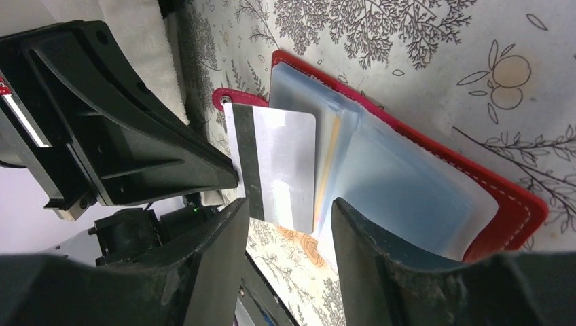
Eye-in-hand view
[request] If the red cover at (522, 210) is the target, which direction of camera turn would worsen the aim, right or left?
[reply] left
[request] Would turning the camera right swing it away from or toward the red cover at (522, 210)?
[reply] toward
